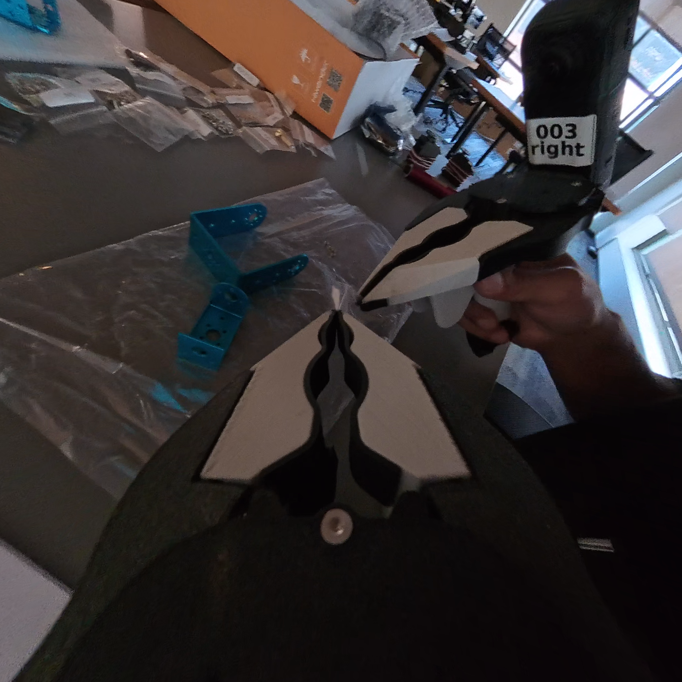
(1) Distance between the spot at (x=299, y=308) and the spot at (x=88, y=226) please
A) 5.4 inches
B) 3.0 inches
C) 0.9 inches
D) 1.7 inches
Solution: A
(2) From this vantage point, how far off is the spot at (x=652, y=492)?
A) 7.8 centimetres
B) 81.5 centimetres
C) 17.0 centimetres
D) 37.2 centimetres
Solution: C
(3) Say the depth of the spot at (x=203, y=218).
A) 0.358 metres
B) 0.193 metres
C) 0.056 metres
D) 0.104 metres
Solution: B
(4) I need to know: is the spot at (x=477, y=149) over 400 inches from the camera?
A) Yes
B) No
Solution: B
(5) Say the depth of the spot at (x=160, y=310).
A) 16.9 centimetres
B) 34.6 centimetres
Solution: A
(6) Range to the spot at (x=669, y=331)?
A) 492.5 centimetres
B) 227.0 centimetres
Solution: B
